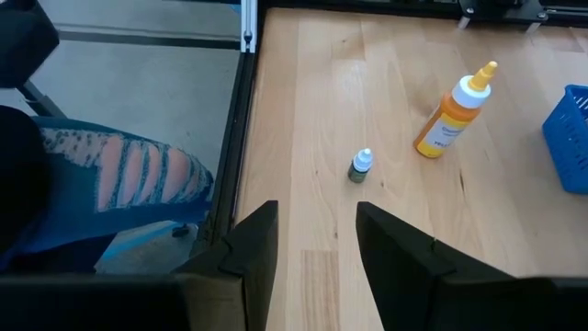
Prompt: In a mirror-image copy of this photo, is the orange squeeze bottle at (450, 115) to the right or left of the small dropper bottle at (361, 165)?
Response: left

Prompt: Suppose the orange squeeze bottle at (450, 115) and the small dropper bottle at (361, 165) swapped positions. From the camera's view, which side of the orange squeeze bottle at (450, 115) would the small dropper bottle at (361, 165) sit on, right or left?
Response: right

